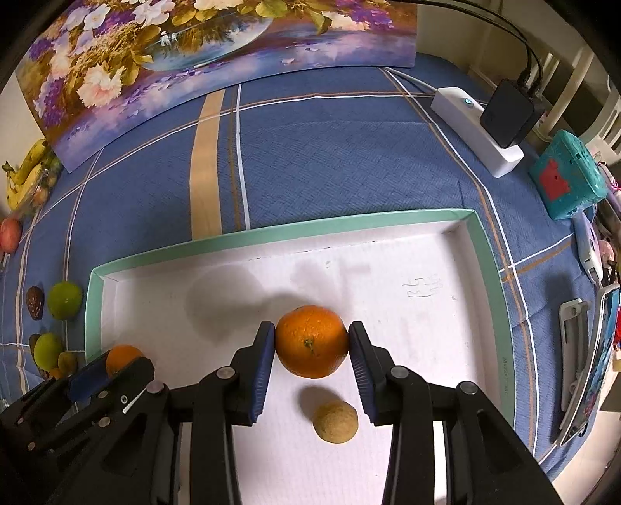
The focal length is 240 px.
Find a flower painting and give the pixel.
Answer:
[186,58]

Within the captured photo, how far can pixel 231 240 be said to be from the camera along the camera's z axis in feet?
0.442

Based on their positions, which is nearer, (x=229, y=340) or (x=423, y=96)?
(x=229, y=340)

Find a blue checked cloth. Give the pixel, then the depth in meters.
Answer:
(329, 155), 0.178 meters

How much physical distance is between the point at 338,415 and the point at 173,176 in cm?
22.5

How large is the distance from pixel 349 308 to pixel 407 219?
0.216 feet

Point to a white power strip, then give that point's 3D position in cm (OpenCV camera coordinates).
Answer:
(473,128), at (16.6, -13.9, 16.7)

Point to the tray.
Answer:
(490, 271)

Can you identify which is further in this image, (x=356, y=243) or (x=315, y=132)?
(x=315, y=132)

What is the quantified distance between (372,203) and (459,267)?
7.9 cm

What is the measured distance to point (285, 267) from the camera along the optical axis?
0.153m

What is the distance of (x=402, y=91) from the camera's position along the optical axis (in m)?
0.214

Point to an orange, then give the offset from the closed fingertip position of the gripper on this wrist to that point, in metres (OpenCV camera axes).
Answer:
(311,341), offset (0.000, -0.002, -0.022)

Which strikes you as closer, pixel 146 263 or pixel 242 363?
pixel 242 363

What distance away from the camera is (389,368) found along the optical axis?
3.06 inches

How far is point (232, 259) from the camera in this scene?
0.153 meters

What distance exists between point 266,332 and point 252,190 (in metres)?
0.112

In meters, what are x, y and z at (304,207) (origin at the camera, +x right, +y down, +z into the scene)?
(-0.003, -0.041, 0.164)

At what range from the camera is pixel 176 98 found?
0.219m

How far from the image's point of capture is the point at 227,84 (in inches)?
8.94

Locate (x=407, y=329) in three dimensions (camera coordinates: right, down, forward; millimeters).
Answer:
(62, 40, 137)

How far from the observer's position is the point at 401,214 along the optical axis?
5.15 inches
